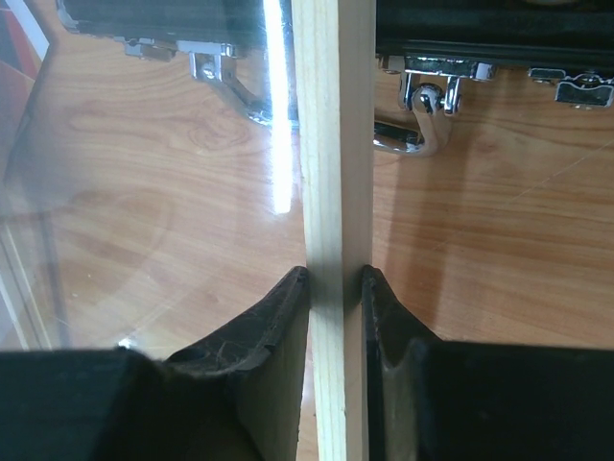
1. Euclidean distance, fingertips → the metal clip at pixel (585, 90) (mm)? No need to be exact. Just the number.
96
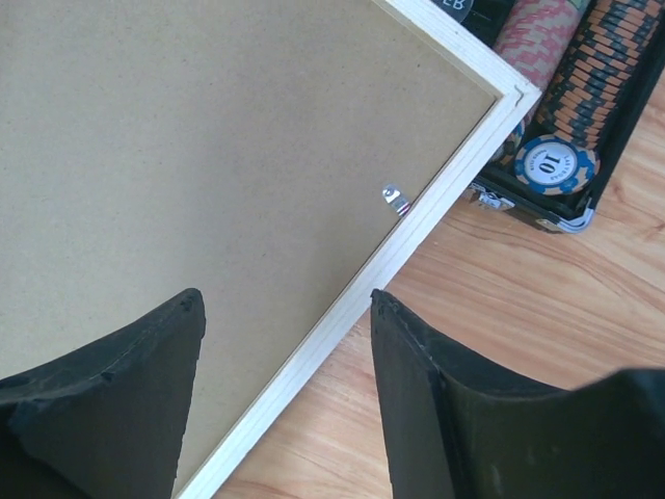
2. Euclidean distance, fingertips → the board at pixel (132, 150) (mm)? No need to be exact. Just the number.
154
